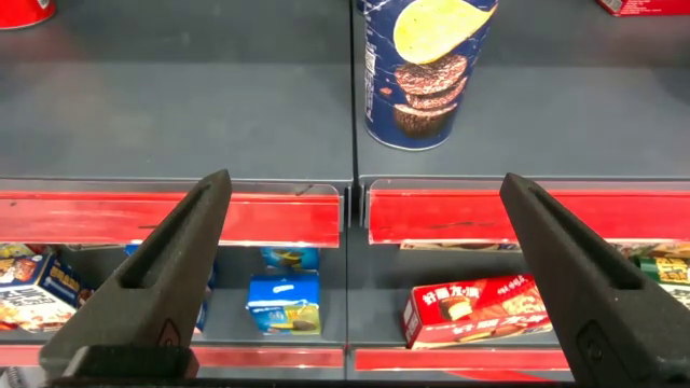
**Question:** Point to a dark blue chip can, then give the depth in cm.
**Answer:** 425,70, 21.8 cm

